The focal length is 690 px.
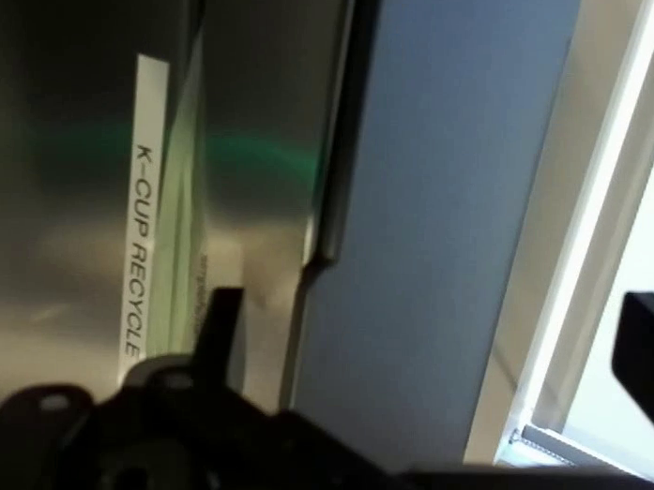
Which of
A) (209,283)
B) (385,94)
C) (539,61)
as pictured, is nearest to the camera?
(385,94)

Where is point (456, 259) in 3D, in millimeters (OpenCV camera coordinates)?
(40, 5, 218)

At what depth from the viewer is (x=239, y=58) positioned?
0.531 ft

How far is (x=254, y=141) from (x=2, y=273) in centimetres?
14.3

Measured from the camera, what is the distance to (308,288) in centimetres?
16.2

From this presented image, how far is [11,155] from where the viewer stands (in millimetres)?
234

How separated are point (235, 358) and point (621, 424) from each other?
0.826m

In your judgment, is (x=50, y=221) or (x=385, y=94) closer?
(x=385, y=94)

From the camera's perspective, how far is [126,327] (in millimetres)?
213

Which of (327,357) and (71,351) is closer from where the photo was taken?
(327,357)

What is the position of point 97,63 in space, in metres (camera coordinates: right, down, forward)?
(-0.066, -0.053, 0.196)

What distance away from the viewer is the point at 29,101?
221 mm

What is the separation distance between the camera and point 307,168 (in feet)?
0.508

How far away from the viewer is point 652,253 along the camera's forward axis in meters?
0.813

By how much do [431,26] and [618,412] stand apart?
31.77 inches

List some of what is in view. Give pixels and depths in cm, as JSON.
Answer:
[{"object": "lid", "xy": [436, 134], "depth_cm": 17.9}, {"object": "label", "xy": [151, 96], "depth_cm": 18.5}]

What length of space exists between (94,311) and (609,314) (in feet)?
2.444

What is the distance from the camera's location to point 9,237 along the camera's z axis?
0.807 ft
